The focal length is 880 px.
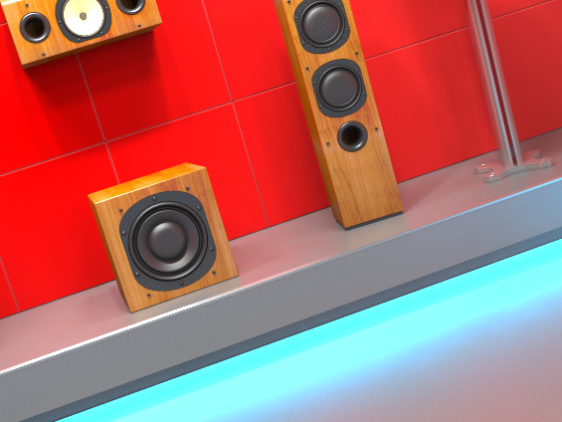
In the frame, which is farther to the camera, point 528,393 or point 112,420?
point 112,420

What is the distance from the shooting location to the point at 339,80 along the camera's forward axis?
2.88 metres

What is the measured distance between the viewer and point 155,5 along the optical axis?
300 centimetres

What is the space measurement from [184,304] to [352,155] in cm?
76

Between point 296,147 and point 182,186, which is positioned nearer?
point 182,186

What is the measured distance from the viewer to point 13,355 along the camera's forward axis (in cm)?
259

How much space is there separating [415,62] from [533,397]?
1.84 meters

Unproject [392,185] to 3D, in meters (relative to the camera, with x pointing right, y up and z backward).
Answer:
(0.37, 0.08, -2.96)

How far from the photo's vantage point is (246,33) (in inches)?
131

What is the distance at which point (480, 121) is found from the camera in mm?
3622

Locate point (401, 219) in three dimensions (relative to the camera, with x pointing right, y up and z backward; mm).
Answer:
(389, -29, -2908)

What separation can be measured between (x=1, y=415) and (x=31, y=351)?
219 millimetres

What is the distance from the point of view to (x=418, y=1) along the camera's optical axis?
350 cm

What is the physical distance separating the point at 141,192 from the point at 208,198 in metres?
0.21

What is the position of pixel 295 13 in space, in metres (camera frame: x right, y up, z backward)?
(0.04, 0.62, -2.85)

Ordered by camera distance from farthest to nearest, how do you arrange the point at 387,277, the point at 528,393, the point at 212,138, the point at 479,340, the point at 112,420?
the point at 212,138
the point at 387,277
the point at 112,420
the point at 479,340
the point at 528,393

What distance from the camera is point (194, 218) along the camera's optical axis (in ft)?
8.93

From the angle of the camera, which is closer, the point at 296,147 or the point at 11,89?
the point at 11,89

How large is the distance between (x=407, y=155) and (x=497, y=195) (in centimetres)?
74

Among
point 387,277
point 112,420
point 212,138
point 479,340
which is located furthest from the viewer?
point 212,138

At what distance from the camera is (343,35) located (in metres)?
2.87

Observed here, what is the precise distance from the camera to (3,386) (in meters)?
2.43

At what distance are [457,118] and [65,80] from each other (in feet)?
5.04
